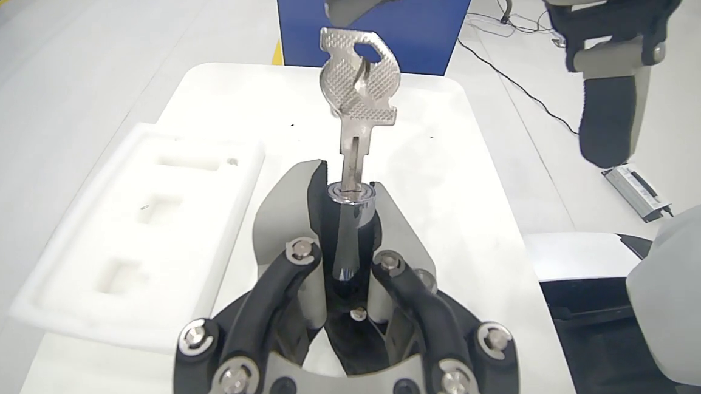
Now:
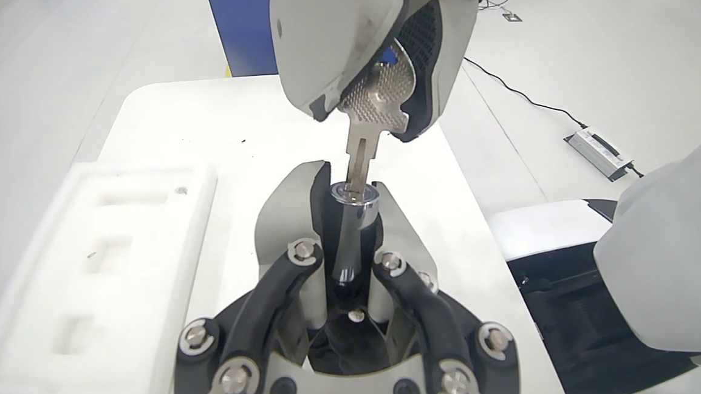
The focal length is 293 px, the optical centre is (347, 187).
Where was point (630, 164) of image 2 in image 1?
[667, 208]
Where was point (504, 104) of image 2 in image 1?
[543, 129]
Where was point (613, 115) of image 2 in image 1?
[656, 155]
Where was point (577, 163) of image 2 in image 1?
[613, 199]
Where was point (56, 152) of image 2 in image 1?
[105, 118]
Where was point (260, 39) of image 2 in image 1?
[318, 33]
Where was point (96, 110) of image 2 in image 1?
[146, 83]
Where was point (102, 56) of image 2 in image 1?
[158, 35]
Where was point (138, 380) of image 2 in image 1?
[175, 326]
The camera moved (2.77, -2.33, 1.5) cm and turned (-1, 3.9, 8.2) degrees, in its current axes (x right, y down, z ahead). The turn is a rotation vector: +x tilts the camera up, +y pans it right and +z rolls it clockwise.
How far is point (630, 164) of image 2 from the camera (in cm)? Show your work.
Same point in image 1: (667, 208)
Lens distortion: too large to triangulate
Estimated depth ≈ 125.6 cm
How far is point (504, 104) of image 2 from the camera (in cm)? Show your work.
Same point in image 1: (543, 129)
Lens distortion: small
With the camera's turn undone = (543, 129) rotated by (1, -3.9, -8.2) degrees = (506, 101)
Parallax in y = 101 - 104 = -3 px, too small to triangulate
Estimated depth ≈ 156.0 cm
